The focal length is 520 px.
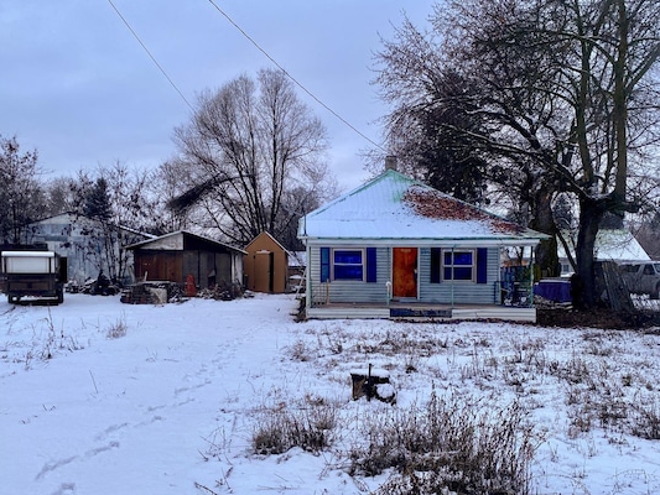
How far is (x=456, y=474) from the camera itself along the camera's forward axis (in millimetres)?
4140

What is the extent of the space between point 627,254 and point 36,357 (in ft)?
138

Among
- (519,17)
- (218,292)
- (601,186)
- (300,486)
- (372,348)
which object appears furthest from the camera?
(218,292)

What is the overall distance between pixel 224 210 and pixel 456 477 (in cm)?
4053

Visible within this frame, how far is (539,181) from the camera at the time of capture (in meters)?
20.1

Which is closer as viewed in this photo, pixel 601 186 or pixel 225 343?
pixel 225 343

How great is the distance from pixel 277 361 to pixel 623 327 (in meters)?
11.3

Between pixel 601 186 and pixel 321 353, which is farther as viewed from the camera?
pixel 601 186

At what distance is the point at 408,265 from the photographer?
1840 centimetres

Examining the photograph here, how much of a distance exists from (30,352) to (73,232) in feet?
71.2

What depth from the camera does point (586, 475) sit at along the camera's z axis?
13.8 feet

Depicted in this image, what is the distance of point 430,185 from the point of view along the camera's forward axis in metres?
21.9

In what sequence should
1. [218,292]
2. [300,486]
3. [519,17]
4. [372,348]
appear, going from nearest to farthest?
[300,486]
[372,348]
[519,17]
[218,292]

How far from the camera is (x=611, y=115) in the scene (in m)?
16.2

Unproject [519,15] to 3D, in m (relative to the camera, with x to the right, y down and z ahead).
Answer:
(5.84, -7.15, 15.70)

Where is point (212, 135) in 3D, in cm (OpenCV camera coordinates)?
(-886, -846, 3959)

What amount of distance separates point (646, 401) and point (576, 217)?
25413 millimetres

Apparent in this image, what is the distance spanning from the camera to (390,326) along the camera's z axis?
14.9 m

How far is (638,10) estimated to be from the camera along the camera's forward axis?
15.3 m

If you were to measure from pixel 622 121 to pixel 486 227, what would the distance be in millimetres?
5312

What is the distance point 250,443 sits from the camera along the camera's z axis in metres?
4.98

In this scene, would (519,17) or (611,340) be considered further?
(519,17)

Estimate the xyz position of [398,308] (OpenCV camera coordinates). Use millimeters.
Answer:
(2179, 1957, 16431)
